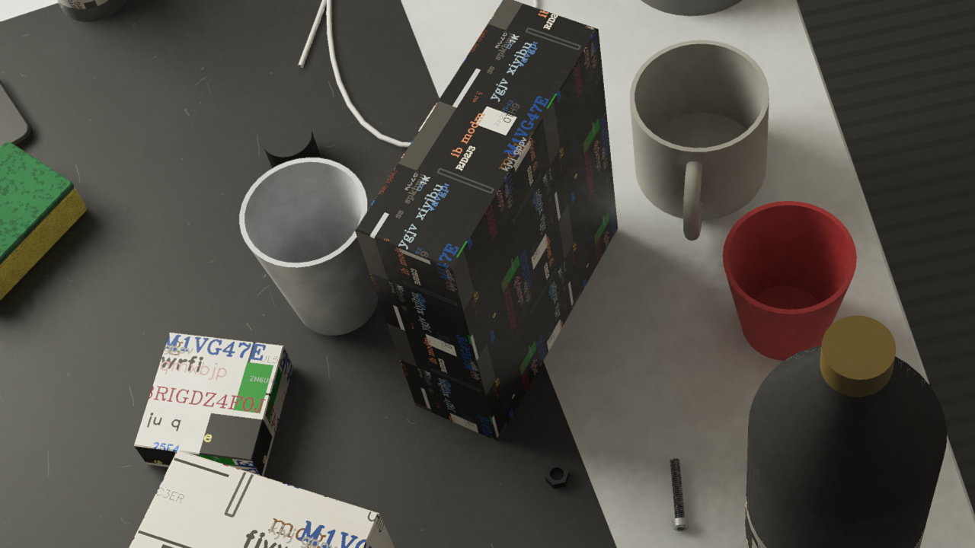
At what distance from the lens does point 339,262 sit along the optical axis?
1011mm

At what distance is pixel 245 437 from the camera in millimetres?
1034

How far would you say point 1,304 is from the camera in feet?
3.736

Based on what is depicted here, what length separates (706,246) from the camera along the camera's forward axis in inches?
43.23

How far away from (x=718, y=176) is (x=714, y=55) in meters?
0.082

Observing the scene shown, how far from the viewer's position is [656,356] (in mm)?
1062

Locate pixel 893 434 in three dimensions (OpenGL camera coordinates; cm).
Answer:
(17.3, -6.8, -72.9)

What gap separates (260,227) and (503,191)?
8.42 inches

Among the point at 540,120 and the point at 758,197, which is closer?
the point at 540,120

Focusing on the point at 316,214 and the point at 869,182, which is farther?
the point at 869,182

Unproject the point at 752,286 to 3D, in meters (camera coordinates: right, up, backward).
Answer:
(0.164, -0.008, -1.060)

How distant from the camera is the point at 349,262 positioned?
1.020 meters

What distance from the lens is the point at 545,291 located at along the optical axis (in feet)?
3.351

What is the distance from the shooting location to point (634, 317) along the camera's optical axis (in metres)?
1.078

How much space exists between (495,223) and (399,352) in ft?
0.449

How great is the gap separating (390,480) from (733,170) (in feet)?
0.940

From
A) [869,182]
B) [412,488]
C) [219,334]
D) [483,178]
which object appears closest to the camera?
[483,178]
